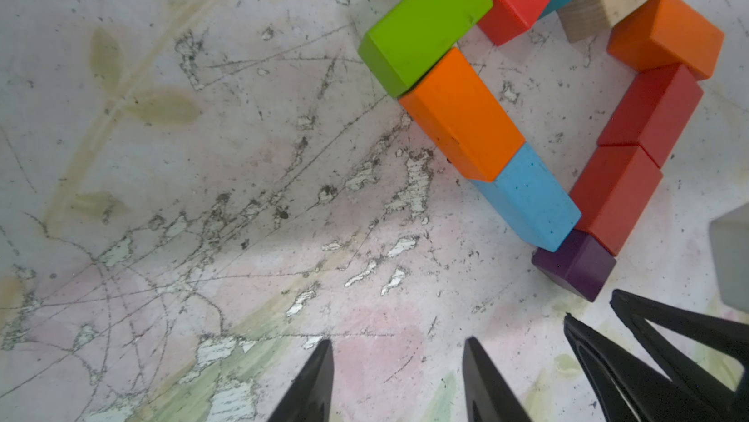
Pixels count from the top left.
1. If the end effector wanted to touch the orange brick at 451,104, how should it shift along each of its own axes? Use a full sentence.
The displacement from the fingertips to the orange brick at 451,104 in the end-effector frame is 2.5 cm to the right, 5.4 cm up and 8.5 cm forward.
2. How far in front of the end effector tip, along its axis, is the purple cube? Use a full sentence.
In the gripper's forward direction, the gap from the tips to the purple cube measures 7.5 cm.
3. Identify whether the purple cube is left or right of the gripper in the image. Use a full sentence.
To bring the tool in line with the purple cube, nudge it right.
